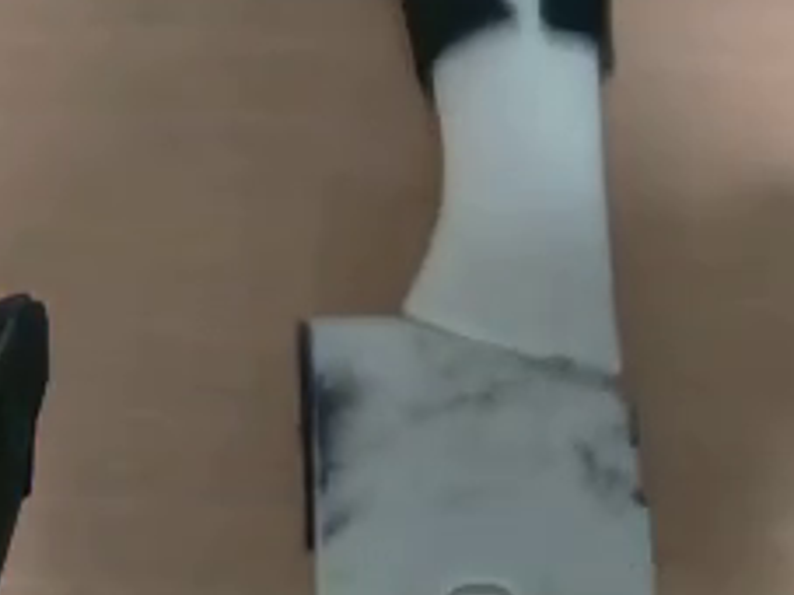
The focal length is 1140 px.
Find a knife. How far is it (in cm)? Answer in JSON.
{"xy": [470, 442], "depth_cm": 16.1}
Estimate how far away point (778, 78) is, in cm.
19.0
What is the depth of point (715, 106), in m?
0.189
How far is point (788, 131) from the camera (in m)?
0.188
